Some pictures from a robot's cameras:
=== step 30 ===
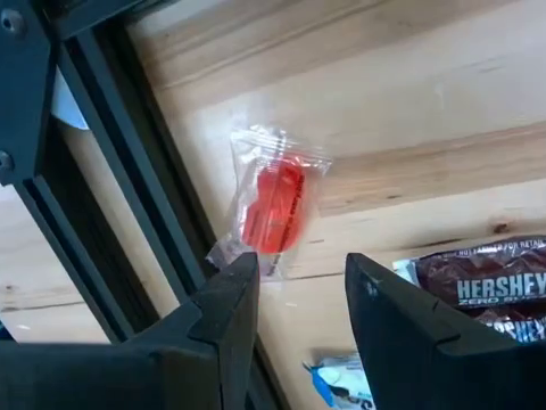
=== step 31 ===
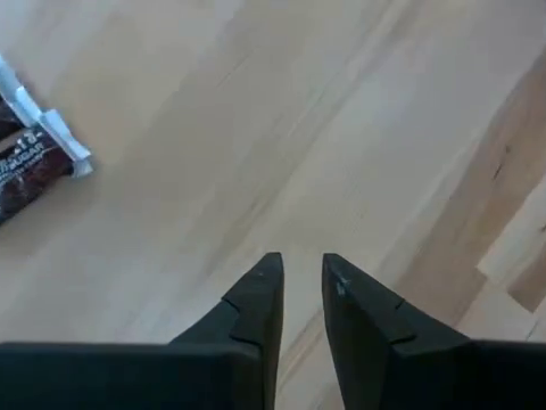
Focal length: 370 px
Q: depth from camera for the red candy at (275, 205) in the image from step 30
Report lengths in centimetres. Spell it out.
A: fifteen centimetres
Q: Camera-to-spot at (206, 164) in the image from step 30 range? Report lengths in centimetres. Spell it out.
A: sixteen centimetres
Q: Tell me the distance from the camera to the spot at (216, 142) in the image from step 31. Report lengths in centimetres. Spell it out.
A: eighteen centimetres
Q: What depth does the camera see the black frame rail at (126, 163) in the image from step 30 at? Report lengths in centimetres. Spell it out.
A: fifteen centimetres
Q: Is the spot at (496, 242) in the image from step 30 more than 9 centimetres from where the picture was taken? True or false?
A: true
